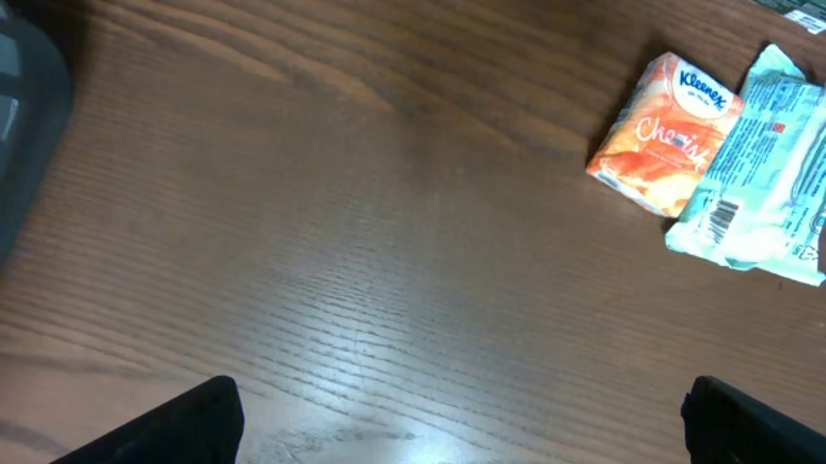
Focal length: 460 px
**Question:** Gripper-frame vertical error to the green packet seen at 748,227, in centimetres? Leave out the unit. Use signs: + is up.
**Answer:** -3.1

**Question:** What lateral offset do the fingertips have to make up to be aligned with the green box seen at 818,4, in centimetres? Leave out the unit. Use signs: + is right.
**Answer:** +19.5

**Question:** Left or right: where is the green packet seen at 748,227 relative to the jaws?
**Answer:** right

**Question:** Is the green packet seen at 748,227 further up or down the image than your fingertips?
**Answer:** up

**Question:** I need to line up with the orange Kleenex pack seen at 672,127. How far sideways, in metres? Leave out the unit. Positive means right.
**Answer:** +0.113

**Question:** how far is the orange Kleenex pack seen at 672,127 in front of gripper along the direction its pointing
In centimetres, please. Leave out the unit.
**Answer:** 17.2

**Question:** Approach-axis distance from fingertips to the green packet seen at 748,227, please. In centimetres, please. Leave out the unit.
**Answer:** 15.6

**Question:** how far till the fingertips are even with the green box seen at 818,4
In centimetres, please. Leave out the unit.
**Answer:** 20.8

